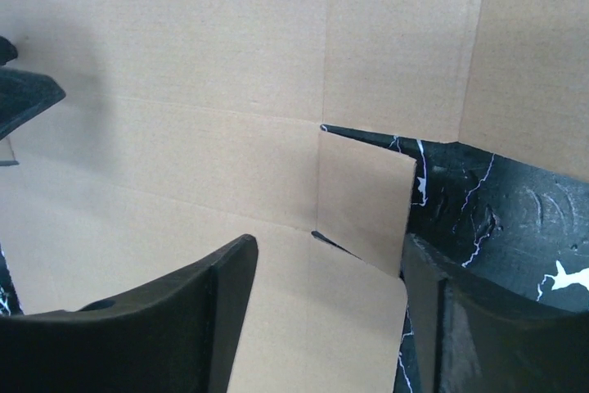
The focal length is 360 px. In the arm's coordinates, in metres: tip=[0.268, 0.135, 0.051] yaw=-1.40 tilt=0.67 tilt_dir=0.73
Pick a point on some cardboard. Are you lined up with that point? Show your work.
Cardboard: pixel (180, 157)
Going straight down, the gripper lands at: (357, 213)
Offset right in the picture ≈ -0.112 m
Offset up in the picture ≈ 0.021 m
Picture right, in the arm's axes = (cos(yaw), sin(yaw)) = (cos(-1.40), sin(-1.40)) = (0.170, -0.985)
Picture up, in the arm's axes = (-sin(yaw), cos(yaw)) = (0.985, 0.170)
Move = offset right × picture right + offset up × picture up = -0.112 × (0.170, -0.985) + 0.021 × (0.985, 0.170) = (0.002, 0.114) m
Goal = tip + move = (0.268, 0.135) + (0.002, 0.114) = (0.270, 0.249) m
Distance to move = √(0.002² + 0.114²) = 0.114 m
Lined up (within 0.02 m)? 0.114 ≥ 0.02, so no
